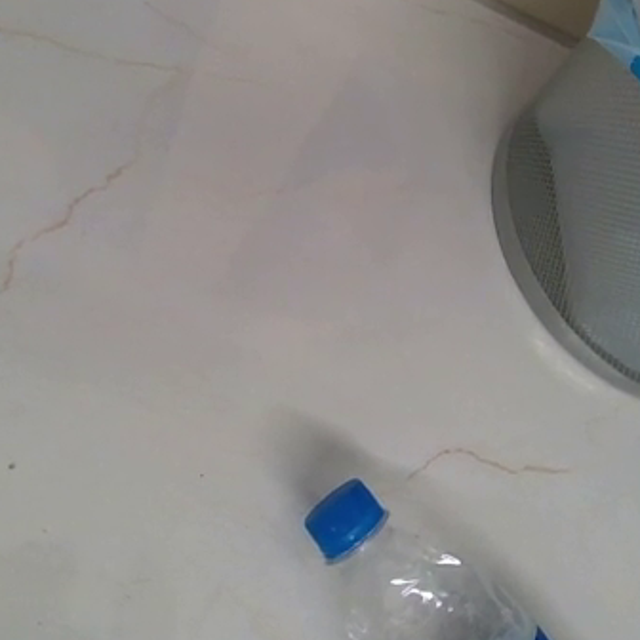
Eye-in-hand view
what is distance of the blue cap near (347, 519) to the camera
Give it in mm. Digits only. 293
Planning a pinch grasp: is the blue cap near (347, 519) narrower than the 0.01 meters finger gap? no
